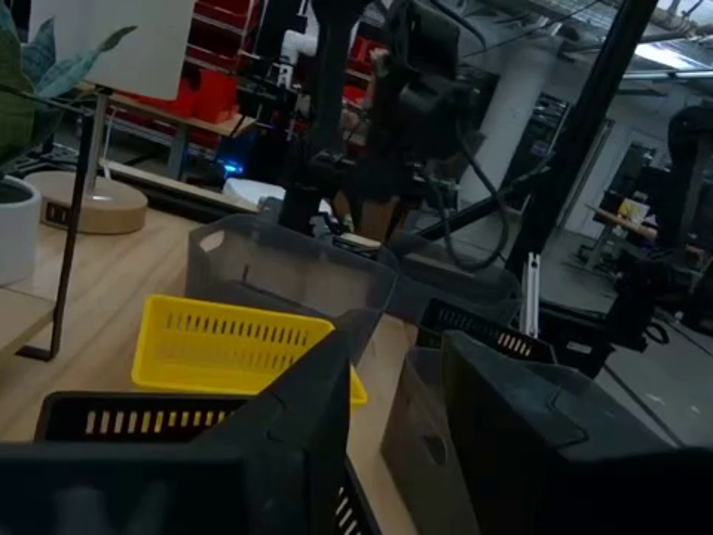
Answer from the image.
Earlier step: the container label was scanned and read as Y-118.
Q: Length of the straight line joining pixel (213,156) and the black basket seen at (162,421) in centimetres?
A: around 276.5 cm
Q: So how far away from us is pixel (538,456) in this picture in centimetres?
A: around 6.3 cm
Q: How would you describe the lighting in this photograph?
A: The lighting is dim, leaving much of the scene in shadow.
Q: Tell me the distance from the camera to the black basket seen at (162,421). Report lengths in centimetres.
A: around 27.9 cm
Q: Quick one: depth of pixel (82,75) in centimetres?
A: around 44.0 cm
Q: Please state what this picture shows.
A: The picture shows a robotics workspace in which dark gripper fingers are positioned above a wooden table holding several plastic containers, with robotic arms and red storage bins in the background.
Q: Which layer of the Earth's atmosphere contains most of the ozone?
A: The stratosphere
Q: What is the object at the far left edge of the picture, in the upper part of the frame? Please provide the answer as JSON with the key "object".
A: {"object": "potted plant"}
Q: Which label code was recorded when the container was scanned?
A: Y-118
